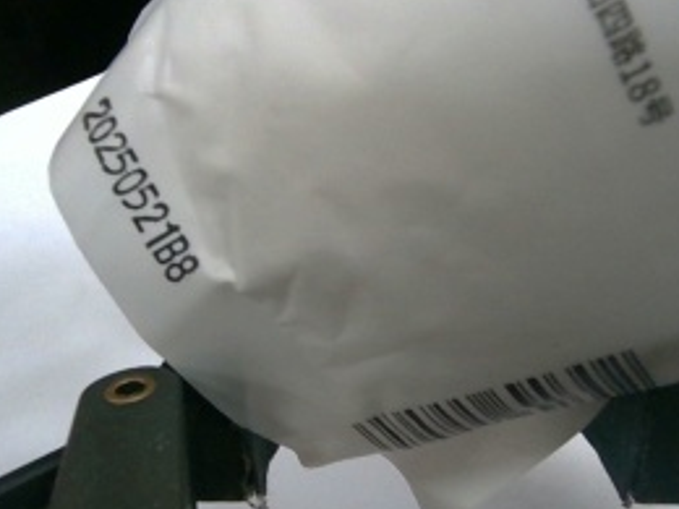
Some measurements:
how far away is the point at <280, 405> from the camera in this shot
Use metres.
roughly 0.074 metres

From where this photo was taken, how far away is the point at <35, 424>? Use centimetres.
roughly 17.7 centimetres

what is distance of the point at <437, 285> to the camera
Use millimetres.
roughly 61 millimetres

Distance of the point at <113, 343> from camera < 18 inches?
yes

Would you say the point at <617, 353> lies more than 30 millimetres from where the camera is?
yes

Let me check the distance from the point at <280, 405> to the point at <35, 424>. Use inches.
roughly 5.4 inches

